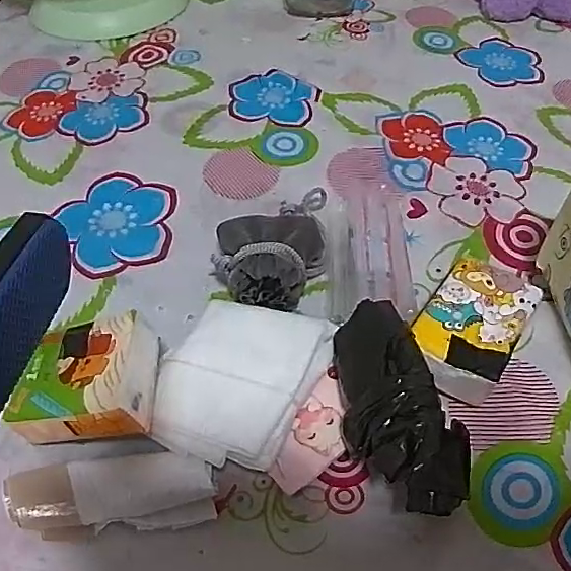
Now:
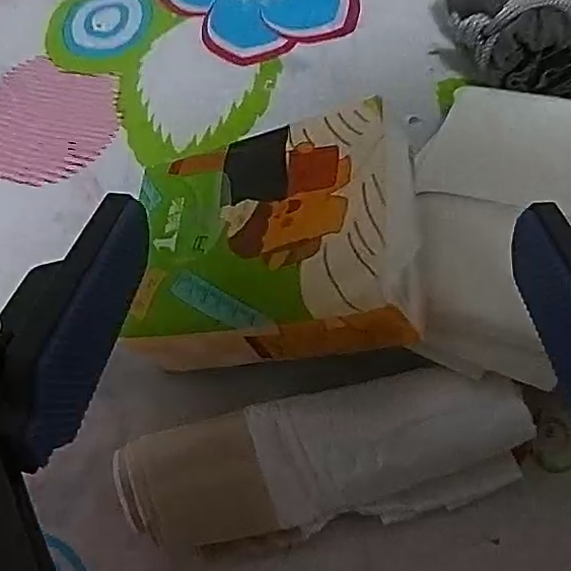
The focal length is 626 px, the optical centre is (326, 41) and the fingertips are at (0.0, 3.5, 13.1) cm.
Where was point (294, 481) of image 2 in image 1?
[89, 501]
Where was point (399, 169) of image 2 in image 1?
[145, 347]
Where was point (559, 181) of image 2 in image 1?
[244, 358]
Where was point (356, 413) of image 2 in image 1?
[121, 468]
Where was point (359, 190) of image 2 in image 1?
[114, 356]
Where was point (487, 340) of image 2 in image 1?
[188, 437]
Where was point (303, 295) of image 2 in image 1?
[85, 402]
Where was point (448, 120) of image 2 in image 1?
[201, 319]
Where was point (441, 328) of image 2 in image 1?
[163, 427]
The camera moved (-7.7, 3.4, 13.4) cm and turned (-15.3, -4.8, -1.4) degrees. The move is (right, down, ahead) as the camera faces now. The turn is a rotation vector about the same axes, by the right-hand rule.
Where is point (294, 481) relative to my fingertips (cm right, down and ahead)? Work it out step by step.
In image 1: (89, 501)
Lens distortion: too large to triangulate
Depth ≈ 11.1 cm
Right of the camera ≈ -0.7 cm
Down from the camera ≈ 9.5 cm
From the fingertips = (right, down, depth) − fingertips = (-0.7, 9.5, 11.1) − (0.0, 3.5, 13.1) = (-0.7, 6.0, -2.0) cm
Between the fingers? no
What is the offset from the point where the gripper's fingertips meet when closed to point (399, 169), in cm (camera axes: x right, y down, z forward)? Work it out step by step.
In image 1: (145, 347)
Lens distortion: too large to triangulate
Depth ≈ 13.5 cm
Right of the camera = (x − centre x) × depth ÷ focal length = (399 − 326) × 13.5 ÷ 626 = 1.6 cm
Down from the camera = (y − centre y) × depth ÷ focal length = (169 − 41) × 13.5 ÷ 626 = 2.8 cm
From the fingertips = (right, down, depth) − fingertips = (1.6, 2.8, 13.5) − (0.0, 3.5, 13.1) = (1.6, -0.7, 0.4) cm
Between the fingers? maybe
